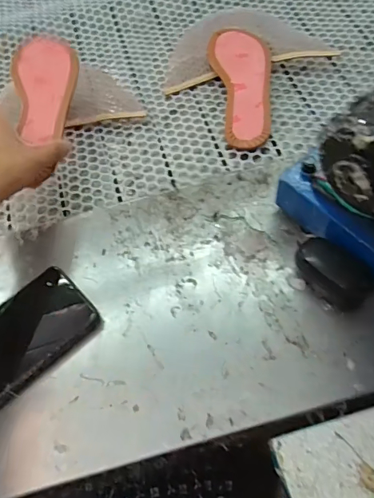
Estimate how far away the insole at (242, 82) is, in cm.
57.3
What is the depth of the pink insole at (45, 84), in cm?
51.9
